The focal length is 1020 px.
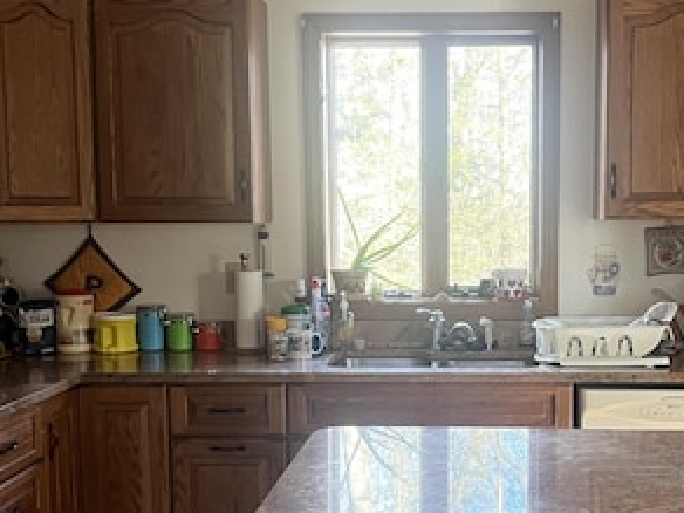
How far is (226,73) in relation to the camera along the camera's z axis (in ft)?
11.7

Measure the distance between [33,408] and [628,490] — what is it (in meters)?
1.88

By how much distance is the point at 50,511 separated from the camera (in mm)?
3135

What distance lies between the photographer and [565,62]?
12.2 feet

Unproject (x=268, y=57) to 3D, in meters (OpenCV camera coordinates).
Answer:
(-0.27, -0.73, 3.84)

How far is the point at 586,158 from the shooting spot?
3742 millimetres

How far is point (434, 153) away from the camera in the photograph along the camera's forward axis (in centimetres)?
388

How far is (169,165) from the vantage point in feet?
11.8

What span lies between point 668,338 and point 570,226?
1.97 feet

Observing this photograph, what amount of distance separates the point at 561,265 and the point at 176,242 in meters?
1.45

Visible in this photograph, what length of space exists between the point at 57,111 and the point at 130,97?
0.80 ft

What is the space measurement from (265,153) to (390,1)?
28.4 inches

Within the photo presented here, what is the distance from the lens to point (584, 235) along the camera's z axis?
3.75 metres

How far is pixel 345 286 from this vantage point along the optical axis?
152 inches

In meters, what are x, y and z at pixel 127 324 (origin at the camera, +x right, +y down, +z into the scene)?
(-0.76, 0.25, 3.72)

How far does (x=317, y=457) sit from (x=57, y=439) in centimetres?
136

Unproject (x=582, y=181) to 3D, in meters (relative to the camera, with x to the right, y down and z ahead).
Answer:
(0.89, -0.28, 3.75)

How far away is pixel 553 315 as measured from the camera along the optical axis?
12.3 ft
